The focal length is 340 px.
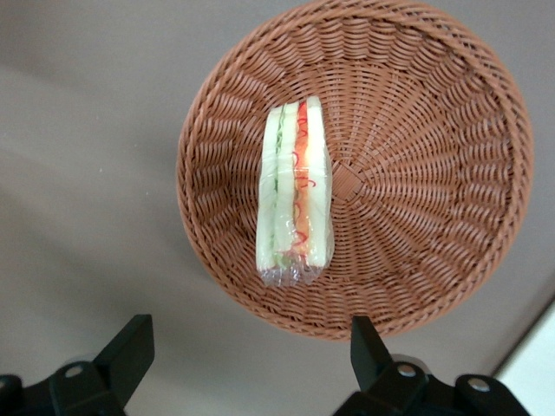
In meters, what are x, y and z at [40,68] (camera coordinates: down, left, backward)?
(-0.140, 0.232, -0.324)

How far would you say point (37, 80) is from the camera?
0.328 m

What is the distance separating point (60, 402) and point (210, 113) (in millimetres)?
230

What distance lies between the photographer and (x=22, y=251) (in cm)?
38.1

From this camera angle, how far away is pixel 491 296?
358 mm

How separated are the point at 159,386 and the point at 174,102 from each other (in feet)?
1.125

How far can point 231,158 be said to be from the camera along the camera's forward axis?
325mm

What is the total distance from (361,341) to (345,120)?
223 millimetres

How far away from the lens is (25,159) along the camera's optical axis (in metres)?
0.351

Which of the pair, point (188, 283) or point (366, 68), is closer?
point (366, 68)

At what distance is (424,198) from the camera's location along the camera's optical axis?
12.44 inches

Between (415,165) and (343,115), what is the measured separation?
80 mm

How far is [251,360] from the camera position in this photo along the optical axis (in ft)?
1.314

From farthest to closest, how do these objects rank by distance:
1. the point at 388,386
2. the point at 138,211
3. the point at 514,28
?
1. the point at 138,211
2. the point at 514,28
3. the point at 388,386

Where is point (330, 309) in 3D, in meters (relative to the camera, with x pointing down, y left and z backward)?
(0.097, -0.051, -0.334)

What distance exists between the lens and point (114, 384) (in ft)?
0.372

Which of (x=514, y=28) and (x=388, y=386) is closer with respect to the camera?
(x=388, y=386)
